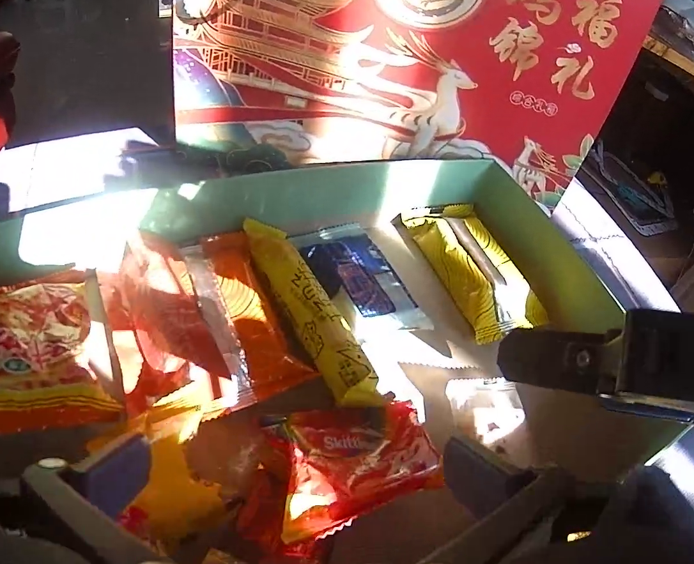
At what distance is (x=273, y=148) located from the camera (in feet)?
1.17

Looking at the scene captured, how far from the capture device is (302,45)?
0.29 meters

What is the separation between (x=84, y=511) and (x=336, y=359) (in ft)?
0.58

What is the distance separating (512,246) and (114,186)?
0.31m

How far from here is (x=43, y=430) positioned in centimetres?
19.3

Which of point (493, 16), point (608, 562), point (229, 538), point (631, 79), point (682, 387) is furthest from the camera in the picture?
point (631, 79)

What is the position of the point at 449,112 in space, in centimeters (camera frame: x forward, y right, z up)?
(32.5, 7.6, 12.3)

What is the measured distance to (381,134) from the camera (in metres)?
0.34

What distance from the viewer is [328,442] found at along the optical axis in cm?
19.7

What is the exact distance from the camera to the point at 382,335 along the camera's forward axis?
267 millimetres

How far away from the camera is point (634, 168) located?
0.98m

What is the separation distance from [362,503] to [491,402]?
10.1cm

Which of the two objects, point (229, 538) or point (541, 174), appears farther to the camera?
point (541, 174)

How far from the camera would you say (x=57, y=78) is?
1.57 meters

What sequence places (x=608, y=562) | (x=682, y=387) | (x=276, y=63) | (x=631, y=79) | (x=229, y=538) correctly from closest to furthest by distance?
(x=608, y=562) < (x=682, y=387) < (x=229, y=538) < (x=276, y=63) < (x=631, y=79)

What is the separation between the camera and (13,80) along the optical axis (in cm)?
94.2

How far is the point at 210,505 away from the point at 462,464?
116 millimetres

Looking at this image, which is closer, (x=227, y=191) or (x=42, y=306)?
(x=42, y=306)

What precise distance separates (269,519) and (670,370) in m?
0.16

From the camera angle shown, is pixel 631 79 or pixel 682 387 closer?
pixel 682 387

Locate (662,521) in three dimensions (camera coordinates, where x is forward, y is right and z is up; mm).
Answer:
(67, 62, -43)

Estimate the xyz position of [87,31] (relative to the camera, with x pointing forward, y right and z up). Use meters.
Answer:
(1.942, -1.278, 1.333)

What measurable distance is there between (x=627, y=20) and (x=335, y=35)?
0.675 ft
